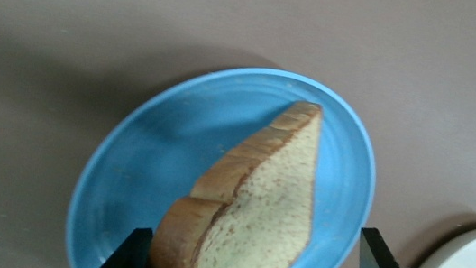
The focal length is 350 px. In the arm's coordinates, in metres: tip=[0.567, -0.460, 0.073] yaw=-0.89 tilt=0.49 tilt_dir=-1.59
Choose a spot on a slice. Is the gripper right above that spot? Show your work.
Slice: pixel (227, 239)
Where the gripper would land: (252, 224)
Gap right in the image ≈ -0.015 m
Gap up in the image ≈ 0.006 m, ignoring height (the point only appears below the landing spot because of the viewpoint)
Image right, in the arm's axes = (cos(yaw), sin(yaw)) = (cos(-0.89), sin(-0.89)) = (0.629, -0.777)
Image up, in the arm's axes = (-sin(yaw), cos(yaw)) = (0.777, 0.629)
Move = gap right × image right + gap up × image up = -0.015 × (0.629, -0.777) + 0.006 × (0.777, 0.629) = (-0.005, 0.015) m
Target = tip + move = (0.567, -0.460) + (-0.005, 0.015) = (0.562, -0.445) m
Distance to move = √((-0.005)² + 0.015²) = 0.016 m
Lined up (within 0.02 m)? 0.016 < 0.02, so yes
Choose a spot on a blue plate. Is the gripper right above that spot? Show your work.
Blue plate: pixel (149, 161)
Where the gripper would land: (252, 224)
Gap right in the image ≈ -0.042 m
Gap up in the image ≈ 0.008 m
Image right, in the arm's axes = (cos(yaw), sin(yaw)) = (cos(-0.89), sin(-0.89)) = (0.629, -0.777)
Image up, in the arm's axes = (-sin(yaw), cos(yaw)) = (0.777, 0.629)
Move = gap right × image right + gap up × image up = -0.042 × (0.629, -0.777) + 0.008 × (0.777, 0.629) = (-0.020, 0.038) m
Target = tip + move = (0.567, -0.460) + (-0.020, 0.038) = (0.547, -0.422) m
Distance to move = √((-0.020)² + 0.038²) = 0.043 m
Lined up (within 0.02 m)? 0.043 ≥ 0.02, so no
